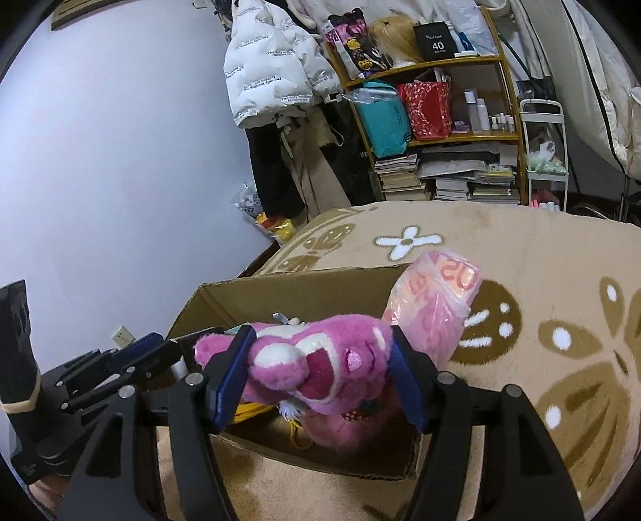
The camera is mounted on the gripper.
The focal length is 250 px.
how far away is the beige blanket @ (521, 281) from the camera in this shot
231 millimeters

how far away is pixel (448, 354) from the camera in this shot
102 millimeters

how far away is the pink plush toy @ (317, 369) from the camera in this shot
92 millimeters

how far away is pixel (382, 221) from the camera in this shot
469 millimeters

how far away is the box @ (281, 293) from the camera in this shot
238 millimeters

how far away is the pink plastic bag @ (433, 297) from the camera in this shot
108 millimeters

